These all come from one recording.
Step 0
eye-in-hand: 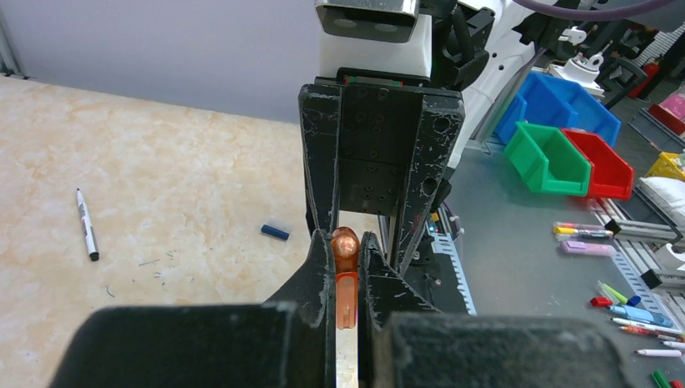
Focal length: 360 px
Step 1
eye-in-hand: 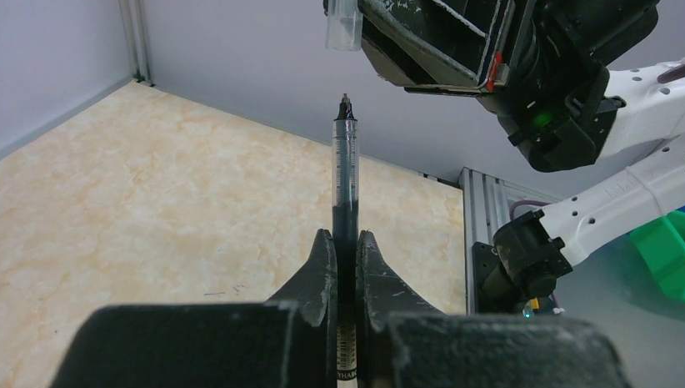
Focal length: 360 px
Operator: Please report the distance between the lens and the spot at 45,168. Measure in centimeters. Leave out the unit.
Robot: 52.8
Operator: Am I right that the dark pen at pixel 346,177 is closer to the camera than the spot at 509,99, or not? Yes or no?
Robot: yes
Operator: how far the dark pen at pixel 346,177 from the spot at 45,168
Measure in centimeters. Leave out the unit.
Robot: 59.1
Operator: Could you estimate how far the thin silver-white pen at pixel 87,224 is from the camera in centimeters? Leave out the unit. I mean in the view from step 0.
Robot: 48.3
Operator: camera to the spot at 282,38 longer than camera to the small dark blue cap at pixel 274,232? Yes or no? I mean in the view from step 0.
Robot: yes
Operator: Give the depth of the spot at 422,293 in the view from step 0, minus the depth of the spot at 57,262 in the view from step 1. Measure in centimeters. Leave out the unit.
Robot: 9.4
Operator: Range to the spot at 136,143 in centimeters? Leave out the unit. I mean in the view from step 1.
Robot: 60.7
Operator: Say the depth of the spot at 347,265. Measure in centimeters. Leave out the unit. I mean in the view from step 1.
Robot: 10.4
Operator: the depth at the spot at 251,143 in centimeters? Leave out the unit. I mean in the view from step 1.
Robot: 67.3
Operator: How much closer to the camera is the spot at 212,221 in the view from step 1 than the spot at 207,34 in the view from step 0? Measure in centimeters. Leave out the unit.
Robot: 17.4
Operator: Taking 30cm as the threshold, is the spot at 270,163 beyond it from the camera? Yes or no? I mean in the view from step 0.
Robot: yes
